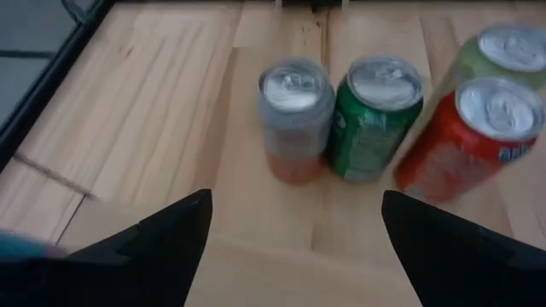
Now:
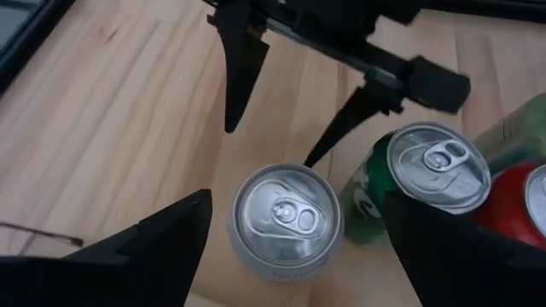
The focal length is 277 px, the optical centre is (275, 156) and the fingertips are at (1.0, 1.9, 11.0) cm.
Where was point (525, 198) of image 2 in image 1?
[457, 106]
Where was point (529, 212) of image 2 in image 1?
[461, 115]
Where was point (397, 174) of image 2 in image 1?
[355, 88]
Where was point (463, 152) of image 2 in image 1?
[403, 68]
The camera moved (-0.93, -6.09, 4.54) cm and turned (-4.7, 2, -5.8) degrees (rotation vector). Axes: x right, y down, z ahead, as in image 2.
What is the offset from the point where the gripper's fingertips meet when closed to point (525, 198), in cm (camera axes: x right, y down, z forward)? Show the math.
Match in image 1: (457, 106)
Lens distortion: small
Without the rotation = (457, 106) rotated by (4.7, -2, 5.8) degrees = (451, 102)
Disparity in y = 102 − 198 = -96 px
Pixels from centre = 102 − 156 = -54 px
Depth = (focal length × move down − pixels from centre × move ahead) / disparity = (277 × (-6.09) − (-54) × 4.54) / (-96) = (-1686.93 − (-245.16)) / (-96) = -1441.77 / (-96) = 15.0 cm
Right of the camera ≈ 13.7 cm
Down from the camera ≈ 2.3 cm
Offset = (right, down, depth) − fingertips = (13.7, 2.3, 15.0) − (1.0, 1.9, 11.0) = (12.7, 0.4, 4.0) cm
Between the fingers? no
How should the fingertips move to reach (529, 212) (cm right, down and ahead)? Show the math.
Match in image 1: (461, 115)
Lens distortion: small
Without the rotation = (461, 115) rotated by (4.7, -2, 5.8) degrees = (454, 111)
Disparity in y = 111 − 212 = -101 px
Pixels from centre = 111 − 156 = -45 px
Depth = (focal length × move down − pixels from centre × move ahead) / disparity = (277 × (-6.09) − (-45) × 4.54) / (-101) = (-1686.93 − (-204.3)) / (-101) = -1482.63 / (-101) = 14.7 cm
Right of the camera ≈ 13.7 cm
Down from the camera ≈ 3.1 cm
Offset = (right, down, depth) − fingertips = (13.7, 3.1, 14.7) − (1.0, 1.9, 11.0) = (12.7, 1.2, 3.7) cm
Between the fingers? no
